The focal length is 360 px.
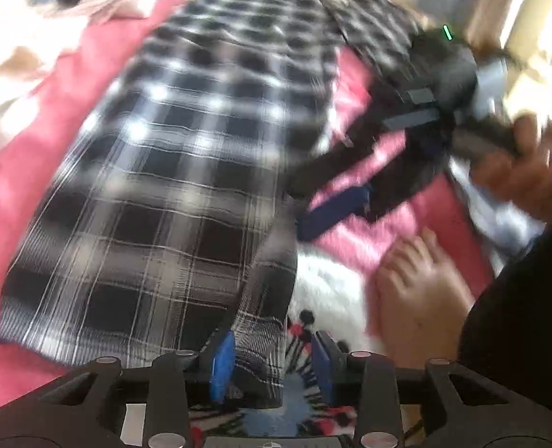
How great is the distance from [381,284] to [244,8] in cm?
50.4

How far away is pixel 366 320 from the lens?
22.9cm

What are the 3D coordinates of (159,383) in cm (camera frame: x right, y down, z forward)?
(-2.8, 3.8, 7.8)

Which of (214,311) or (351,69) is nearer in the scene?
(214,311)

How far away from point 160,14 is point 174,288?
0.461 m

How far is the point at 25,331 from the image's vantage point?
147mm

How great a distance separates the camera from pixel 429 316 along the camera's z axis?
230 mm

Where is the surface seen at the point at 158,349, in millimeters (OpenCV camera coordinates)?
(-59, 62, 167)

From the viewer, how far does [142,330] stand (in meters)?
0.171

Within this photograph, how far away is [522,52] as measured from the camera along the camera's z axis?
146.7 centimetres

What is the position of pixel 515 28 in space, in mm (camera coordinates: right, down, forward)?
(1295, -1111, 1436)

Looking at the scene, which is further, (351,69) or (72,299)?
(351,69)

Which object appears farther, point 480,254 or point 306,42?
point 306,42

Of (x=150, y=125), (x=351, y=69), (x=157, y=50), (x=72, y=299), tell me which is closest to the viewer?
(x=72, y=299)

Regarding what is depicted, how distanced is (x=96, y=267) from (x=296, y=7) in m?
0.590

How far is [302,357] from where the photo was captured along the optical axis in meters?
0.191

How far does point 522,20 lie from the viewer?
137.9cm

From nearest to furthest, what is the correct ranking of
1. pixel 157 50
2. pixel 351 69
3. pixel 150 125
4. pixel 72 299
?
pixel 72 299 < pixel 150 125 < pixel 157 50 < pixel 351 69

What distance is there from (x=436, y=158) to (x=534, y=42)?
196.9 centimetres

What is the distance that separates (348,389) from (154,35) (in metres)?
0.449

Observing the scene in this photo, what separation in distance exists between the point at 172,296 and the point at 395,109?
0.505ft

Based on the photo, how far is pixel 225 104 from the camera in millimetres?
316

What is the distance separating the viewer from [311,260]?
239 millimetres
